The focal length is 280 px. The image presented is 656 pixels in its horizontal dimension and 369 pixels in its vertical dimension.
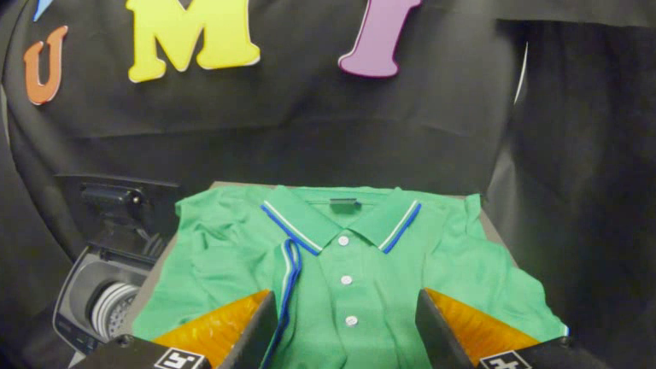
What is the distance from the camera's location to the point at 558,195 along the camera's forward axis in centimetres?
44.1

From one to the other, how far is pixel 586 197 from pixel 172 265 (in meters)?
0.676

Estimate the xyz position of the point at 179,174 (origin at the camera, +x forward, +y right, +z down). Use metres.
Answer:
(0.720, -0.435, -0.034)

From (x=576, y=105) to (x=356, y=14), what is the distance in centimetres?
51.9

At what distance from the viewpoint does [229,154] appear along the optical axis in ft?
2.260

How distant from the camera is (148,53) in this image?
49.9 cm

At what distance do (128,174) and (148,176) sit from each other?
0.297ft

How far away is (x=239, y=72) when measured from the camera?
0.561m

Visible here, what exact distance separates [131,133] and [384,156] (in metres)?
0.734

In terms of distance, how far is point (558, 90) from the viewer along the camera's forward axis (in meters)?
0.398

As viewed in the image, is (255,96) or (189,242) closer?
(189,242)

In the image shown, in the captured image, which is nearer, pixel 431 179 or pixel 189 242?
pixel 189 242

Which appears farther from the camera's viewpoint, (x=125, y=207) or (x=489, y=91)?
(x=489, y=91)

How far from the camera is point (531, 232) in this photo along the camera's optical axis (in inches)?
20.70

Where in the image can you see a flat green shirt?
(354, 304)

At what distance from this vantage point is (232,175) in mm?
726

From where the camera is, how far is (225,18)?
0.474 m

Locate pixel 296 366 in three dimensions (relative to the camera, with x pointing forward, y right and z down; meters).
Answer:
(0.144, -0.025, 0.139)
